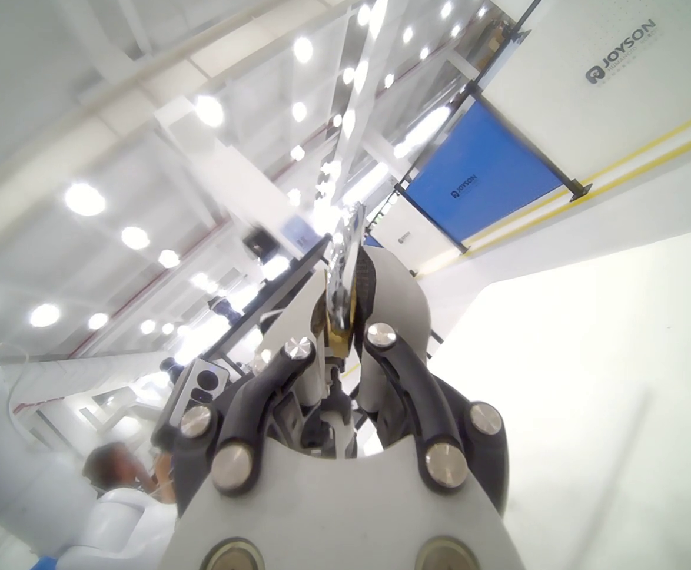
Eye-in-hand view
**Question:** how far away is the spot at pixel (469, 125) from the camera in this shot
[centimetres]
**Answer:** 222

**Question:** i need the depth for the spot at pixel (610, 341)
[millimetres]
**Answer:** 312

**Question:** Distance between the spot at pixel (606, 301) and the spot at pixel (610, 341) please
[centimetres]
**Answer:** 7

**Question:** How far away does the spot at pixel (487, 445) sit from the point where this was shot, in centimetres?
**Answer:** 7

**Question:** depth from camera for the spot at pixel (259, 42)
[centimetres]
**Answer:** 295

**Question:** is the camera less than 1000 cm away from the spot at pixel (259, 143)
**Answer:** yes

